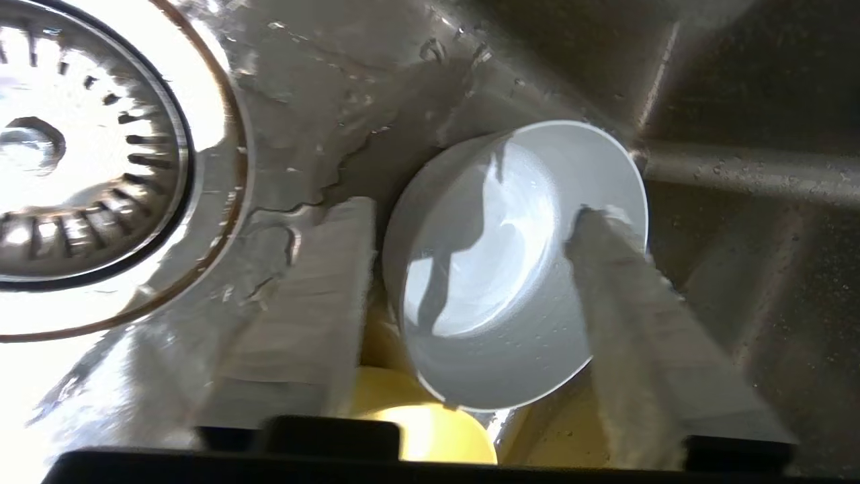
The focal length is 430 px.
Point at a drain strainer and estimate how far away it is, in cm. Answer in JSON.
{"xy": [94, 145], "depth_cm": 13.7}
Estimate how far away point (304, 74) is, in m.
0.157
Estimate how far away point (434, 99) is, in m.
0.184
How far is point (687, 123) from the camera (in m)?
0.213
